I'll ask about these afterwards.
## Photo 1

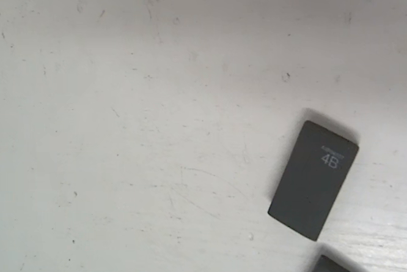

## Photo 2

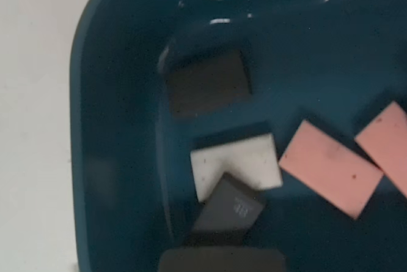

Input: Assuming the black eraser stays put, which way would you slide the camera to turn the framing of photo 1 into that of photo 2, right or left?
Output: right
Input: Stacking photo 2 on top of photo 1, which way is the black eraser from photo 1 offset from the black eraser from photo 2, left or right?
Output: right
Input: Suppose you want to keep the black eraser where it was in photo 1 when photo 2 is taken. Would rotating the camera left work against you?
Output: no
